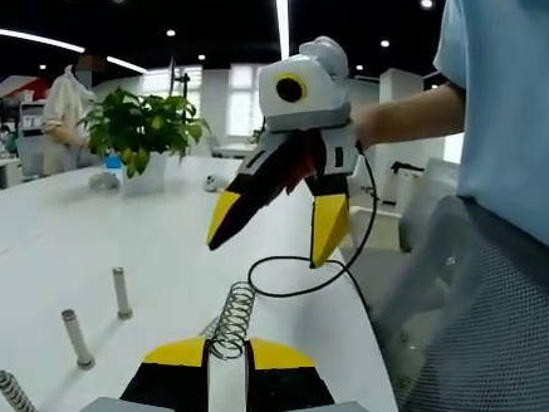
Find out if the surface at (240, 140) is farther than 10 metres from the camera No.
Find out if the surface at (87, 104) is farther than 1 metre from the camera Yes.
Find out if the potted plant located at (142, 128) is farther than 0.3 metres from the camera Yes.
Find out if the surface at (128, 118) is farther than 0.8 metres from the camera No.
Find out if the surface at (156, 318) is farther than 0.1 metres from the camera Yes.
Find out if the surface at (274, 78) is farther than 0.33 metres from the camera No.
